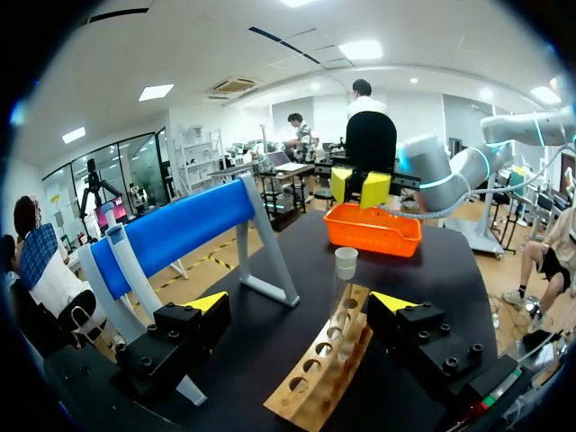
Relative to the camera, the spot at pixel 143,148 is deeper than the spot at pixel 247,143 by 105 cm.
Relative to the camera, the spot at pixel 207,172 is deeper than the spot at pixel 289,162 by 185 cm.
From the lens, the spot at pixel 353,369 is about 23 cm away.
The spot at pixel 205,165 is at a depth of 430 cm.
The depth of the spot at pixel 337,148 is 426 cm.
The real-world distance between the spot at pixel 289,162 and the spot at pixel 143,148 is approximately 466 cm.
